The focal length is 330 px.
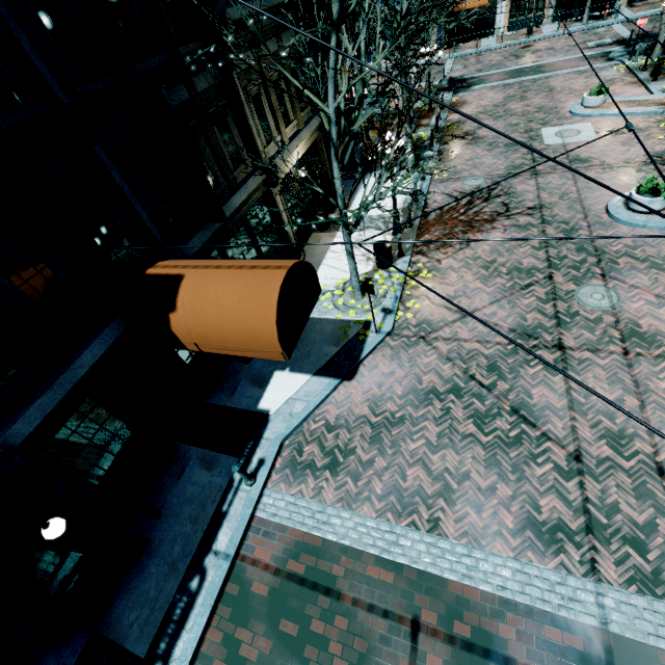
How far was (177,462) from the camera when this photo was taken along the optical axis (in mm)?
8547

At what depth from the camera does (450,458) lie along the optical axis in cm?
723

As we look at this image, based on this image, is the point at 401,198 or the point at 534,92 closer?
the point at 401,198

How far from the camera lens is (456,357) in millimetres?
8922

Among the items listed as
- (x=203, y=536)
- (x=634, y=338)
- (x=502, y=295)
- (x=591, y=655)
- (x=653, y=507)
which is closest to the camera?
(x=591, y=655)

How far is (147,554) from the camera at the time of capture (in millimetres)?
7195

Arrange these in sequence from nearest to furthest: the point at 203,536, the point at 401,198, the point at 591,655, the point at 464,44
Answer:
the point at 591,655
the point at 203,536
the point at 401,198
the point at 464,44

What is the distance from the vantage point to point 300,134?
12672 millimetres

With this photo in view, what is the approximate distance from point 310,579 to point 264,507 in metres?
1.74

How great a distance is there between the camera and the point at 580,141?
1517 cm

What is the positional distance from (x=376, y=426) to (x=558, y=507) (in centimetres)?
381

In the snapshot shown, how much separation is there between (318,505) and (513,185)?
1441 centimetres

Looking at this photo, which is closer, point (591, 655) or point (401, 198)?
point (591, 655)

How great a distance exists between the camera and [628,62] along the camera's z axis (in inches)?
782

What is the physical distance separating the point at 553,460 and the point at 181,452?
8699mm

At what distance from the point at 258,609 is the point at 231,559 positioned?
103 centimetres

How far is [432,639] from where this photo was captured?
17.8 feet

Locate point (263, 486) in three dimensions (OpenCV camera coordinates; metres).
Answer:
(-1.59, 3.56, 7.67)

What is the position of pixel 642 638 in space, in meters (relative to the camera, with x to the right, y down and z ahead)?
(4.59, 4.53, 4.92)

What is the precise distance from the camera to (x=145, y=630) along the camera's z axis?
628cm

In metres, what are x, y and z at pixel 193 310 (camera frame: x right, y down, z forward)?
(-2.55, -0.41, 6.12)

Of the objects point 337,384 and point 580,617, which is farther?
point 337,384

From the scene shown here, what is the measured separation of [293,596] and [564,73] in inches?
1219
